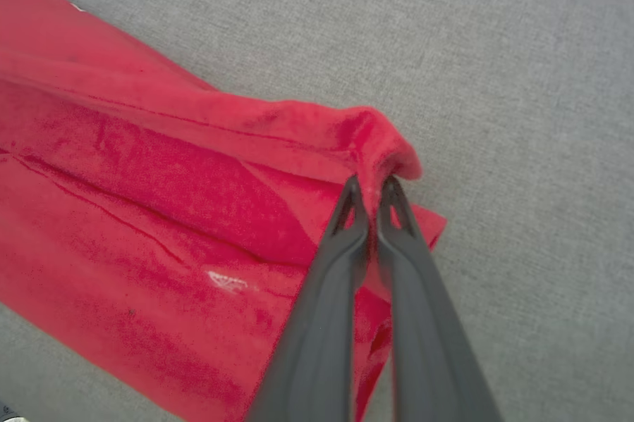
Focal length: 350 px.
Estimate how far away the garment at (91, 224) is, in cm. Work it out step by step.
True size ≈ 15.5 cm
Opposite edges: (45, 332), (164, 57)
Size in pixels = √((164 - 45)² + (332 - 57)²) = 300 px
Distance = focal length × true size / size in pixels = 350 × 15.5 / 300 = 18.1 cm
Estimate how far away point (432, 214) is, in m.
0.16
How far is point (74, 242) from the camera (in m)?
0.17
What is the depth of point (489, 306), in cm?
15.6
